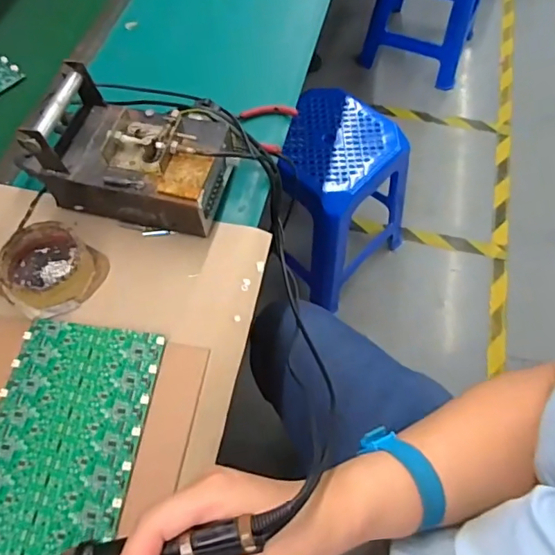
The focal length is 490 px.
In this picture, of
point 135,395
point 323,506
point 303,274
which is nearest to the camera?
point 323,506

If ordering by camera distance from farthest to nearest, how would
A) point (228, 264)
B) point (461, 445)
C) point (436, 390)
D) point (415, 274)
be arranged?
1. point (415, 274)
2. point (436, 390)
3. point (228, 264)
4. point (461, 445)

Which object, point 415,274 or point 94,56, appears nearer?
point 94,56

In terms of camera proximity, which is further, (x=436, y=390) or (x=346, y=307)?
(x=346, y=307)

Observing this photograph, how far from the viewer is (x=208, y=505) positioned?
12.43 inches

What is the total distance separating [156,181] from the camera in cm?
49.6

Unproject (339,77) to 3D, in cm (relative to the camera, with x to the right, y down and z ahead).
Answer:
(21.9, -71.4, 170.4)

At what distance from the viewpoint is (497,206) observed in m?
1.42

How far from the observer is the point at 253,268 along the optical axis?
537 millimetres

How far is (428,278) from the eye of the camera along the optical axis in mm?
1396

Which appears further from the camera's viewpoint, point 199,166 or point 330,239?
point 330,239

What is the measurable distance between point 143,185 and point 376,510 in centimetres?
35.6

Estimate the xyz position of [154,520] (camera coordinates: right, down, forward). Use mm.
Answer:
(-73, 142, 304)

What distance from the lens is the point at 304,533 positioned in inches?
13.21

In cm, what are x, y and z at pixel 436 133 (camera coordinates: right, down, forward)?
(51.9, -47.6, 158.5)

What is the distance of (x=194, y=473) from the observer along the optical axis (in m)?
0.45

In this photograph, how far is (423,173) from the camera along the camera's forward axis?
65.85 inches

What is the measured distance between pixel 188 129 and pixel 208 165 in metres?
0.06

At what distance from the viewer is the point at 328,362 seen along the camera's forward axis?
68.8 centimetres

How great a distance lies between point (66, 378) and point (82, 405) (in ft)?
0.11

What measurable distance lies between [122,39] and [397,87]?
1202mm

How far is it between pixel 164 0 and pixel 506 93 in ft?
4.43

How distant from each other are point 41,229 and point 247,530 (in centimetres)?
38.3
